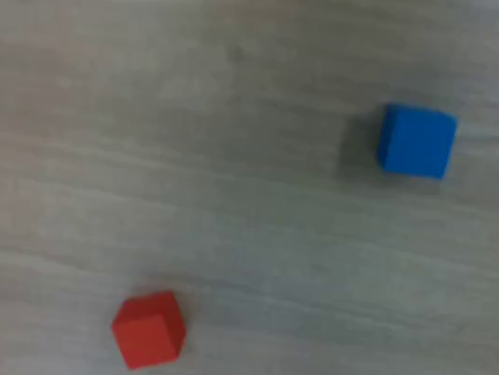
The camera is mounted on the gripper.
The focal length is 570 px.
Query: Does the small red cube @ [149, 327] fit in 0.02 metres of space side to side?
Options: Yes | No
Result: No
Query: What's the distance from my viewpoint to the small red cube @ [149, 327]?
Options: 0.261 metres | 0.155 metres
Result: 0.261 metres
